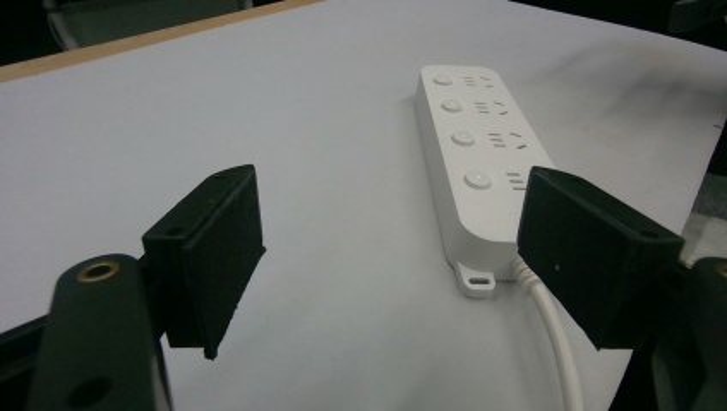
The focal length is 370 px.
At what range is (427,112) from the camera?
27.5cm

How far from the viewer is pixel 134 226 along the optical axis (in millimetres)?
218

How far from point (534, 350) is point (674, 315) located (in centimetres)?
11.1

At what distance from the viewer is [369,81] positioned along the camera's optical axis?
0.372m

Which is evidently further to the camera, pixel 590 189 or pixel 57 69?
pixel 57 69

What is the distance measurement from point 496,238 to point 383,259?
0.061m

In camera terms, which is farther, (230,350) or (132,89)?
(132,89)

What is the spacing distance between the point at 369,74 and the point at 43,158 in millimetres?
284

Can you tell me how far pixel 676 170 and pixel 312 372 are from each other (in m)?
0.295

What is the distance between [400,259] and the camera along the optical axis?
20.5 centimetres

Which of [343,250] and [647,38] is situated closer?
[343,250]

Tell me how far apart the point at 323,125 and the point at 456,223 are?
0.160 metres

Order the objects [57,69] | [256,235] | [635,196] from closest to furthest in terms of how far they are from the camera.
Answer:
[256,235]
[635,196]
[57,69]

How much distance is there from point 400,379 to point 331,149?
174mm

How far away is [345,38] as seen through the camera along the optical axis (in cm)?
46.1

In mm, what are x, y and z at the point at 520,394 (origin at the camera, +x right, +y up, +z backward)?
(66, -79, -153)

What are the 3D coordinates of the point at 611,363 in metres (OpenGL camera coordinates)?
(0.111, -0.071, -0.163)

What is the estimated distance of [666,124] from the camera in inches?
12.73

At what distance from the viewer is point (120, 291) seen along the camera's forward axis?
6.4 cm

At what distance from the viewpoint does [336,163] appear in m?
0.269

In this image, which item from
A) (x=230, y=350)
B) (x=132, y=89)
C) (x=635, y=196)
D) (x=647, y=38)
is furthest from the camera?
(x=647, y=38)

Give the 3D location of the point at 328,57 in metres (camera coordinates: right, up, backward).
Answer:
(-0.038, 0.166, -0.417)

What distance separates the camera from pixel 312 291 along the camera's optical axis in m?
0.188
